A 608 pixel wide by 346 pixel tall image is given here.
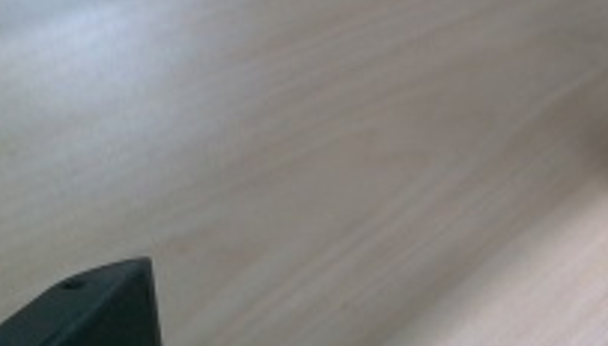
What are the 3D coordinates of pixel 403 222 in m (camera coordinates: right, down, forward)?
(0.038, 0.018, 0.238)

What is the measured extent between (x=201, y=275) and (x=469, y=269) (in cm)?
9.3

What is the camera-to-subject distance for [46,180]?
239 millimetres

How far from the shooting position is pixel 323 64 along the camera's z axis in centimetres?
29.3

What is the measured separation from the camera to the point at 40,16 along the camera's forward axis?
294 millimetres

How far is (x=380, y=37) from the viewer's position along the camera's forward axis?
0.309m

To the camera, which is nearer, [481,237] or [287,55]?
[481,237]

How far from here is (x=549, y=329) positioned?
0.213m

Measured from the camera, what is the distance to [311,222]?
0.773 ft

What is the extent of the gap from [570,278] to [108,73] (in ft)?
0.648

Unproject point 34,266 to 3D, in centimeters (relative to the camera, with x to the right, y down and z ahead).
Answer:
(-8.4, 3.0, 21.6)

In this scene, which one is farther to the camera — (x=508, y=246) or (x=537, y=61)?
(x=537, y=61)

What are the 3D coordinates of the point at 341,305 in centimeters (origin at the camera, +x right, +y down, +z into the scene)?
(1.3, 4.4, 21.4)

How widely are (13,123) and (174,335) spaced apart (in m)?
0.106

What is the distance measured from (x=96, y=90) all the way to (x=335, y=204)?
0.104 meters

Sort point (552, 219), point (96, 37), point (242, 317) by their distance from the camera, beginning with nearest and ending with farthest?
point (242, 317) → point (552, 219) → point (96, 37)

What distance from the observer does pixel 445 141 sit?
267 millimetres

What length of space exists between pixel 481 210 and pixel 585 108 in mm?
89

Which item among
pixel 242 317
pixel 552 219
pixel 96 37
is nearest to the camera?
pixel 242 317

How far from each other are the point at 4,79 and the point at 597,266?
23.7 cm

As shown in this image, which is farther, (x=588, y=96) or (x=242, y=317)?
(x=588, y=96)

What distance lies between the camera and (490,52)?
310 mm

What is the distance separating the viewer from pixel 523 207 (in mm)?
248
